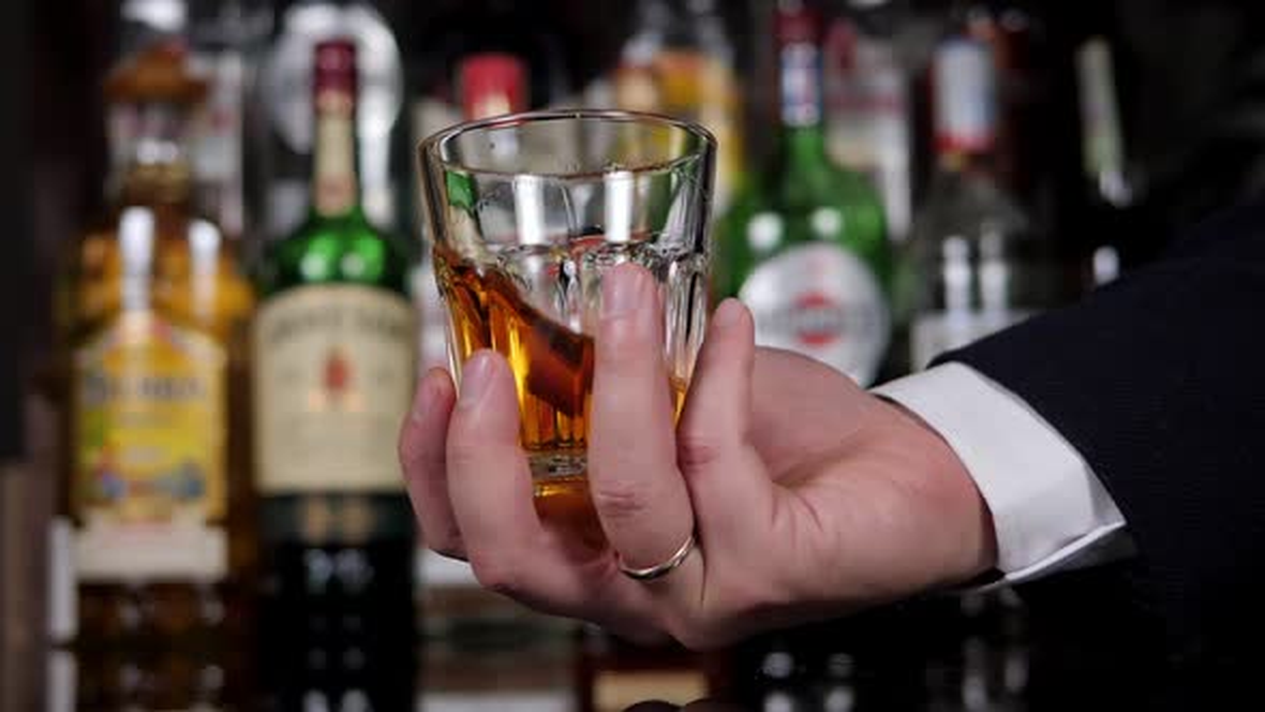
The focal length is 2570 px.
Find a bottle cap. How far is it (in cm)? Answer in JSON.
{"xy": [155, 78], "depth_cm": 125.9}
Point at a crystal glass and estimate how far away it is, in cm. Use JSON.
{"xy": [562, 249], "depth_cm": 68.1}
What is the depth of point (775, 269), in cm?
120.4
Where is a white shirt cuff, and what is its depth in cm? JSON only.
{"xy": [1019, 472], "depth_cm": 75.2}
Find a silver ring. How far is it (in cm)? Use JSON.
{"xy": [661, 567], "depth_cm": 67.3}
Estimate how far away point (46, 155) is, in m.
1.319
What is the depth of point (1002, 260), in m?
1.241
